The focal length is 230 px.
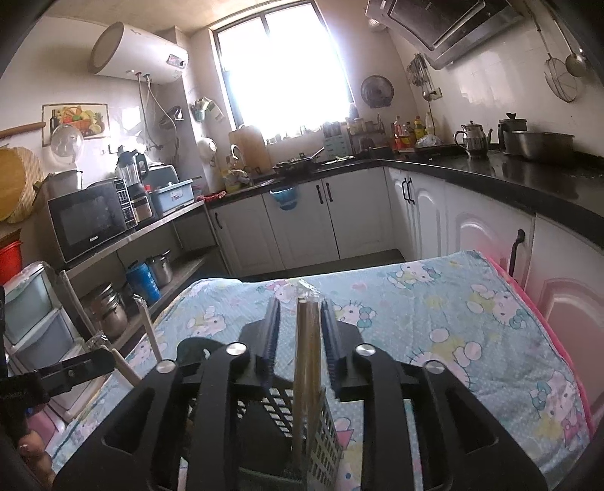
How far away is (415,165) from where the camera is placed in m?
0.762

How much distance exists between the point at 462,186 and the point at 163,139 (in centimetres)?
208.9

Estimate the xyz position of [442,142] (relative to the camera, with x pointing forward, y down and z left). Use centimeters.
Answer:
(124.8, -72.4, -97.7)

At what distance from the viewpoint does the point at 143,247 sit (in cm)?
135.9

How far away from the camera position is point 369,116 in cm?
169.1

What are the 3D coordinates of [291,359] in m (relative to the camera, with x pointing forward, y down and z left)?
(0.316, 0.164, 0.012)

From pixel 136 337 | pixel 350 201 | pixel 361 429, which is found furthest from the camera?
pixel 350 201

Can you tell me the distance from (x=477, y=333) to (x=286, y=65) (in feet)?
7.880

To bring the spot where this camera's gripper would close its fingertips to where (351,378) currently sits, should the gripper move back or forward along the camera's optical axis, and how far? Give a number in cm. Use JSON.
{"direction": "back", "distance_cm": 6.2}

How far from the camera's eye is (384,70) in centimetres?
149.2

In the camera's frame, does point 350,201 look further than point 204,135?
No

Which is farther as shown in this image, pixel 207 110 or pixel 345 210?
pixel 207 110

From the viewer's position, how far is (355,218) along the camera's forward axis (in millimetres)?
1515

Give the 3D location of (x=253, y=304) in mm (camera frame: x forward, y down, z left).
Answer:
(488, 122, 100)

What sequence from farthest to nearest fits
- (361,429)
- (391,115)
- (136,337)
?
(391,115) > (136,337) > (361,429)

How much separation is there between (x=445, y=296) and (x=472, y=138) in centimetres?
72.2

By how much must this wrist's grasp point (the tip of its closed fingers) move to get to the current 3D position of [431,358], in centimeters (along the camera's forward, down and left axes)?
(11.2, 10.7, -16.9)

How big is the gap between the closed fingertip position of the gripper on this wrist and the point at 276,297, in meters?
0.377

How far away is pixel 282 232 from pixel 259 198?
28.6 cm

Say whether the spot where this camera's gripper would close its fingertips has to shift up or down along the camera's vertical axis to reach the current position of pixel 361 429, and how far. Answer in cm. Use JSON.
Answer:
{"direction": "down", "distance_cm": 15.8}

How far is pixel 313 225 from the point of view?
157.0cm

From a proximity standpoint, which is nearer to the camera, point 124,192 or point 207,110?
point 124,192

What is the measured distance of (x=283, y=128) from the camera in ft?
6.349

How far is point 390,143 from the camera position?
5.429 feet

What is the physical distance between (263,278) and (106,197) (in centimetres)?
125.4

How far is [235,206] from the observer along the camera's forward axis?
5.198 feet

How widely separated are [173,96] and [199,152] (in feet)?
2.103
